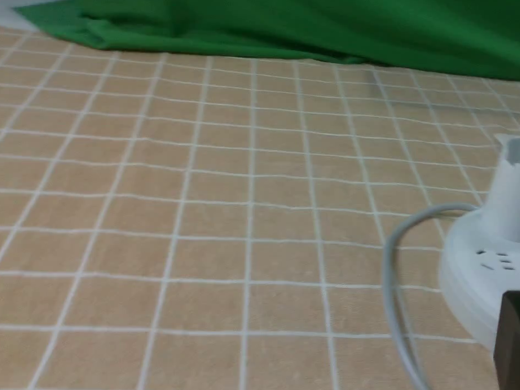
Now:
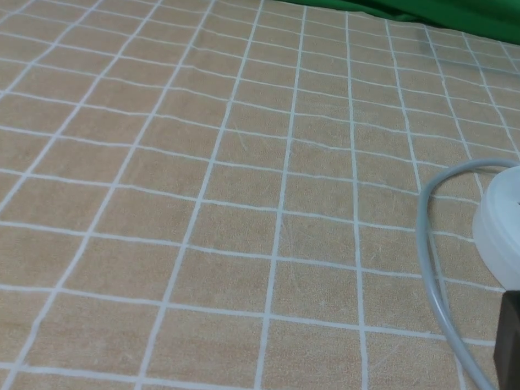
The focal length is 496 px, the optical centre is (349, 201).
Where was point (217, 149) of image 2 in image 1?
[178, 223]
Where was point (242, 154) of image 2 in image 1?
[205, 225]
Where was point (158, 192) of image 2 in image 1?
[122, 278]
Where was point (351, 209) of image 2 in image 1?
[318, 271]
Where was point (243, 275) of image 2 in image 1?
[215, 357]
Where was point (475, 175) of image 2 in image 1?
[436, 221]
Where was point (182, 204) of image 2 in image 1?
[148, 286]
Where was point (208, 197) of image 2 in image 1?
[173, 276]
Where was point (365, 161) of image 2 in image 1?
[327, 218]
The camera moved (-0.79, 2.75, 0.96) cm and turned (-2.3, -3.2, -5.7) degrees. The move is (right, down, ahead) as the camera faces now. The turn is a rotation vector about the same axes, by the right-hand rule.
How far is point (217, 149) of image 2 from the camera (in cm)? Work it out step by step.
Same point in image 1: (178, 223)
Lens distortion: small
With the camera's turn undone = (178, 223) rotated by (2.3, 3.2, 5.7) degrees = (208, 187)
Shift in y = 187 - 149 = 38 px
Pixels from centre = 187 - 201 = -14 px
Depth = (focal length · move down - pixels from centre · move ahead) / shift = (496 · 2.75 - (-14) · 0.96) / 38 = (1364 - (-13.44)) / 38 = 1377.44 / 38 = 36.2 cm
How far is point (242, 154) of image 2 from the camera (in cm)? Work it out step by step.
Same point in image 1: (205, 225)
Lens distortion: small
With the camera's turn undone = (205, 225) rotated by (2.3, 3.2, 5.7) degrees = (234, 192)
Shift in y = 192 - 154 = 38 px
Pixels from centre = 192 - 201 = -9 px
Depth = (focal length · move down - pixels from centre · move ahead) / shift = (496 · 2.75 - (-9) · 0.96) / 38 = (1364 - (-8.64)) / 38 = 1372.64 / 38 = 36.1 cm
